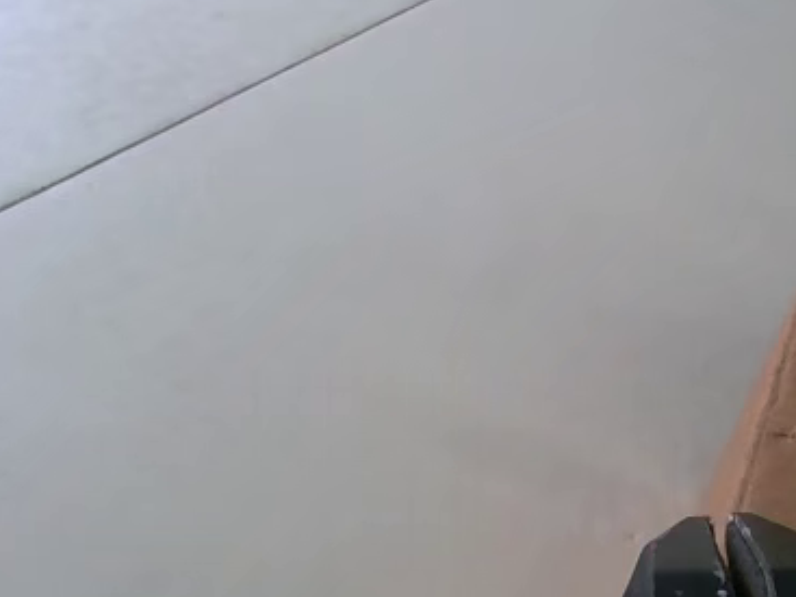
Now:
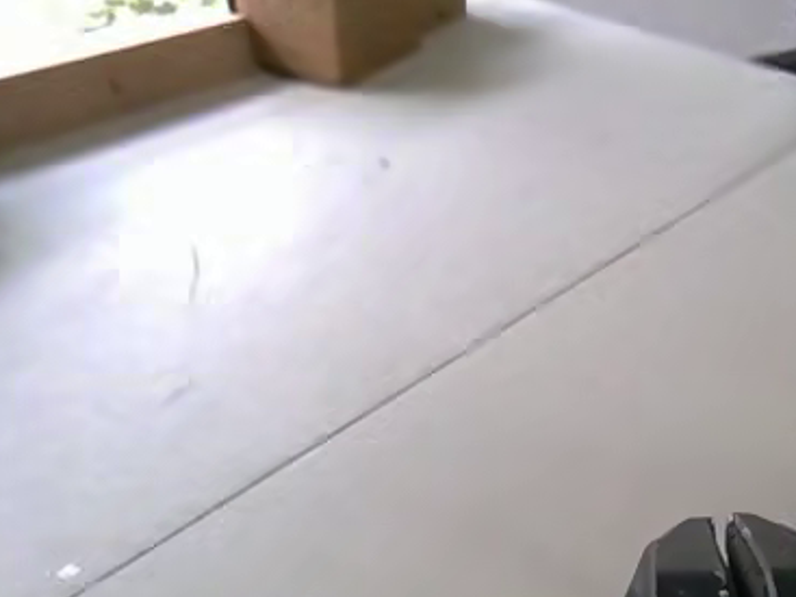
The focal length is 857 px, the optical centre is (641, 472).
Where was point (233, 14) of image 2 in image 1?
out of view
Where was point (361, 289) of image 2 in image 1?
out of view
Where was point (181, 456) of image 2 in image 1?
out of view
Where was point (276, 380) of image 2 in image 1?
[2, 89]
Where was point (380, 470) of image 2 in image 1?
[170, 209]
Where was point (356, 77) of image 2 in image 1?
out of view
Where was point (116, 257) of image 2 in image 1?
out of view
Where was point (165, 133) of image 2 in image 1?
out of view
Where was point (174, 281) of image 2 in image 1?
out of view
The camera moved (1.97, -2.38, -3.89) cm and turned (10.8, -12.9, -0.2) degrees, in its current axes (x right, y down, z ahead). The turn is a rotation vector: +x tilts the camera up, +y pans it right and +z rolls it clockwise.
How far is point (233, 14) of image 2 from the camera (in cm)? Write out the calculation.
In image 1: out of view, so can't triangulate
Estimated depth ≈ 51.5 cm
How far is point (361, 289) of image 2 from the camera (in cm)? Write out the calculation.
In image 1: out of view, so can't triangulate
Estimated depth ≈ 38.9 cm
